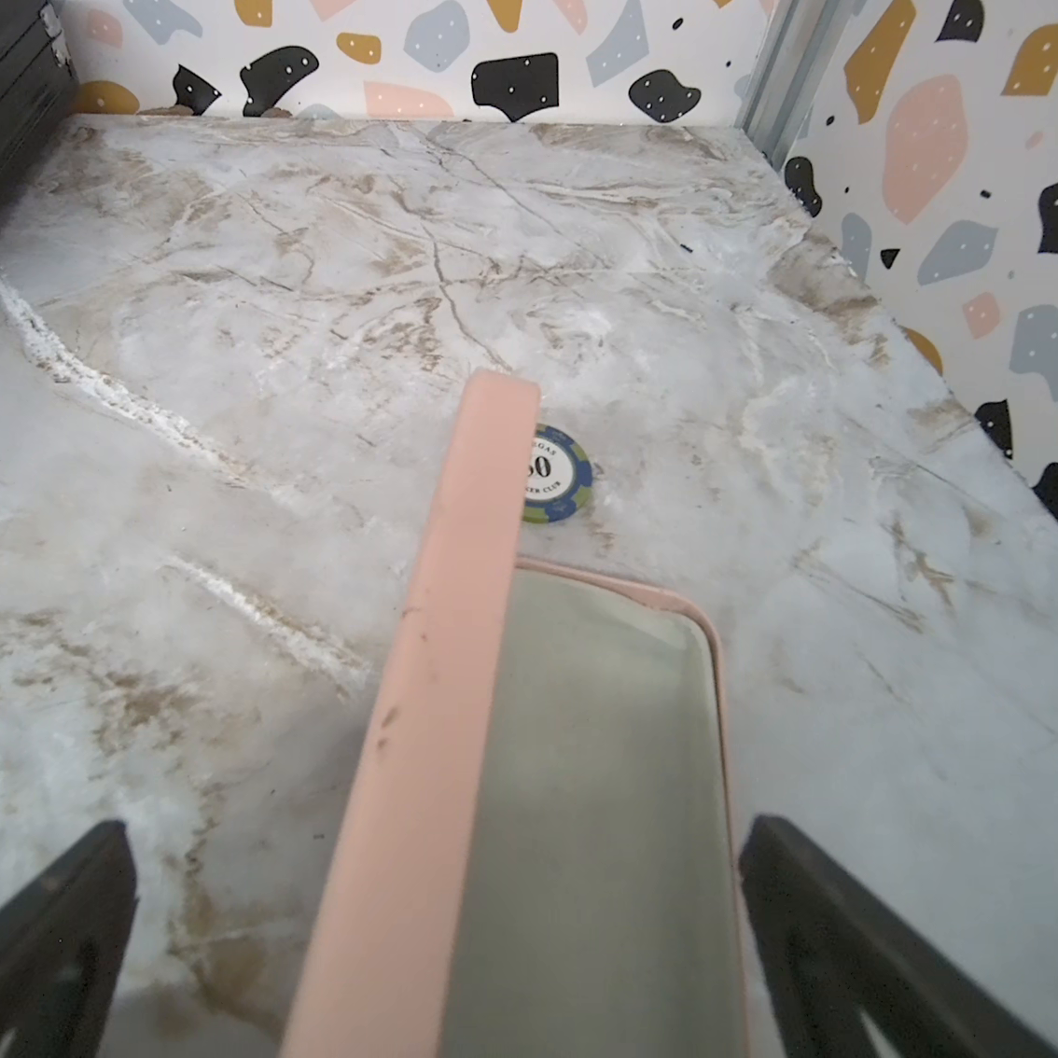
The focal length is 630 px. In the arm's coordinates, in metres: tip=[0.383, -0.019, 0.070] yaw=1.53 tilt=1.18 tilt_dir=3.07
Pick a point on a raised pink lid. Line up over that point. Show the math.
Raised pink lid: pixel (449, 637)
Going straight down, the gripper lands at: (448, 855)
Gap right in the picture ≈ -0.002 m
Gap up in the picture ≈ 0.020 m
Picture right, in the arm's axes = (cos(yaw), sin(yaw)) = (cos(1.53), sin(1.53)) = (0.041, 0.999)
Picture up, in the arm's axes = (-sin(yaw), cos(yaw)) = (-0.999, 0.041)
Move = gap right · picture right + gap up · picture up = -0.002 · (0.041, 0.999) + 0.020 · (-0.999, 0.041) = (-0.020, -0.001) m
Goal = tip + move = (0.383, -0.019) + (-0.020, -0.001) = (0.363, -0.020) m
Length of the move = √((-0.020)² + (-0.001)²) = 0.02002 m
Lined up before moving (within 0.02 m)? 0.02002 ≥ 0.02, so no
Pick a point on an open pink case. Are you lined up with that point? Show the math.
Open pink case: pixel (608, 772)
Going straight down, the gripper lands at: (448, 855)
Gap right in the picture ≈ 0.044 m
Gap up in the picture ≈ 0.032 m
Picture right, in the arm's axes = (cos(yaw), sin(yaw)) = (cos(1.53), sin(1.53)) = (0.041, 0.999)
Picture up, in the arm's axes = (-sin(yaw), cos(yaw)) = (-0.999, 0.041)
Move = gap right · picture right + gap up · picture up = 0.044 · (0.041, 0.999) + 0.032 · (-0.999, 0.041) = (-0.030, 0.045) m
Goal = tip + move = (0.383, -0.019) + (-0.030, 0.045) = (0.353, 0.026) m
Length of the move = √((-0.030)² + 0.045²) = 0.054 m
Lined up (within 0.02 m)? 0.054 ≥ 0.02, so no
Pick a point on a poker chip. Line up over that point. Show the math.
Poker chip: pixel (560, 477)
Going straight down, the gripper lands at: (448, 855)
Gap right in the picture ≈ 0.041 m
Gap up in the picture ≈ 0.121 m
Picture right, in the arm's axes = (cos(yaw), sin(yaw)) = (cos(1.53), sin(1.53)) = (0.041, 0.999)
Picture up, in the arm's axes = (-sin(yaw), cos(yaw)) = (-0.999, 0.041)
Move = gap right · picture right + gap up · picture up = 0.041 · (0.041, 0.999) + 0.121 · (-0.999, 0.041) = (-0.119, 0.046) m
Goal = tip + move = (0.383, -0.019) + (-0.119, 0.046) = (0.264, 0.027) m
Length of the move = √((-0.119)² + 0.046²) = 0.128 m
Lined up before moving (within 0.02 m)? 0.128 ≥ 0.02, so no
